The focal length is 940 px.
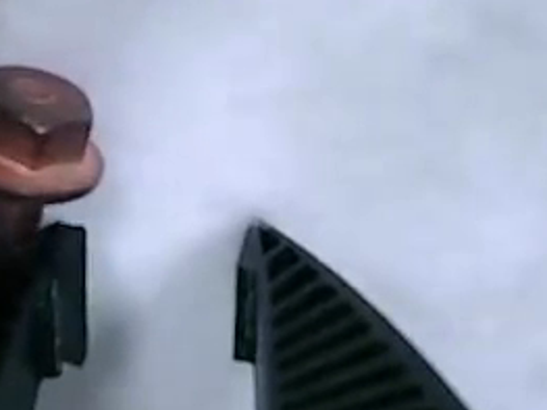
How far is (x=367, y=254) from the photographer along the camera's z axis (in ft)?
0.41

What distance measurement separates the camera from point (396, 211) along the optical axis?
124 mm

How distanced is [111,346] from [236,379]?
0.058ft

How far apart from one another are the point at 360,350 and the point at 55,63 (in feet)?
0.17

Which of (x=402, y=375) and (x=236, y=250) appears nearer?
(x=402, y=375)

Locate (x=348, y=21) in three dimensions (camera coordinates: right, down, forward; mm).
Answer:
(9, -22, 115)

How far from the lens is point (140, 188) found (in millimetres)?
122

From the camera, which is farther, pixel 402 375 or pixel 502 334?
pixel 502 334

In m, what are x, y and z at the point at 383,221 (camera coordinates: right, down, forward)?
(0.014, 0.002, 0.124)

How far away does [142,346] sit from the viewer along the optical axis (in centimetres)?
13.0

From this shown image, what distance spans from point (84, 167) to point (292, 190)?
0.095 feet

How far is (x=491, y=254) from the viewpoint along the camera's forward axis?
0.412ft

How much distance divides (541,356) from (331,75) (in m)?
0.05

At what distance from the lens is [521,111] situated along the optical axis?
11.9 cm

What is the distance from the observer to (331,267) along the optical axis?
127 millimetres

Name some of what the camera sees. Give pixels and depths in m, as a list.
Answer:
- bare copper hex-head bolt (19, 144): 0.101 m

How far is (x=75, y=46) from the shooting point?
11.5 cm
